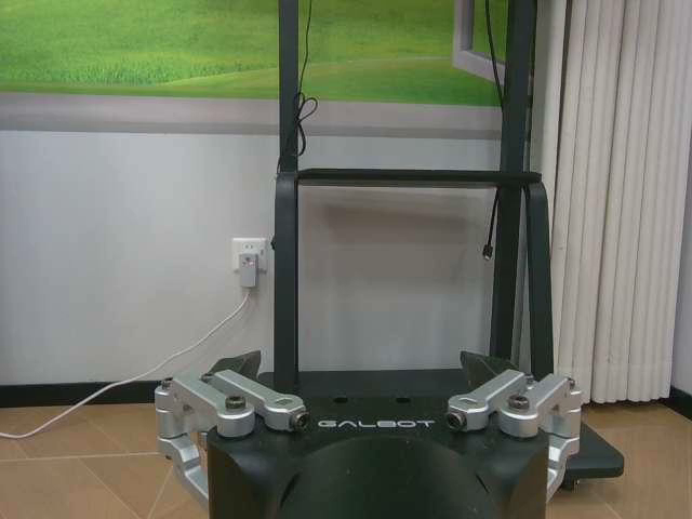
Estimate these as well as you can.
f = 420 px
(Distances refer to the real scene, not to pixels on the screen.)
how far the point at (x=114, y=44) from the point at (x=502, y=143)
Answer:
Estimated: 92.5 centimeters.
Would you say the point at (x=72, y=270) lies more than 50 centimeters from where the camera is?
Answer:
yes
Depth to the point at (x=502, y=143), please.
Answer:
Its depth is about 97.8 centimeters.
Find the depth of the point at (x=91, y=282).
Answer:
103.4 centimeters from the camera.
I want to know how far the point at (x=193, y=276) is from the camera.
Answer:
The camera is 105.7 centimeters from the point at (x=193, y=276).
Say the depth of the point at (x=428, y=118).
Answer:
Somewhere near 106.2 centimeters.
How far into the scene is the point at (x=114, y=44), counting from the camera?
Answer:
Estimated at 96.5 centimeters.
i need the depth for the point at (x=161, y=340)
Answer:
The camera is 107.0 centimeters from the point at (x=161, y=340).
